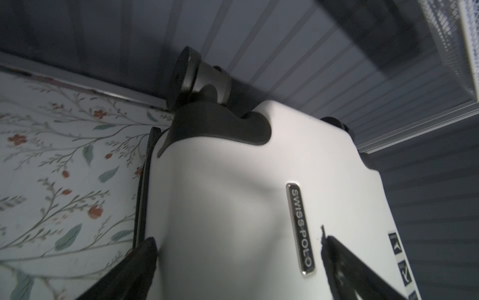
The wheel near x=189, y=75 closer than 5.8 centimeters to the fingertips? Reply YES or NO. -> NO
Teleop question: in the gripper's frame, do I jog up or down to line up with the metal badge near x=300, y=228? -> down
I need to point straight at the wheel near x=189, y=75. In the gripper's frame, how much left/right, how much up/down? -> 4.5 centimeters left, then 7.6 centimeters up
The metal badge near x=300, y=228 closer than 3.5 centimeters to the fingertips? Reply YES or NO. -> NO
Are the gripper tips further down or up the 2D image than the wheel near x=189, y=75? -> down
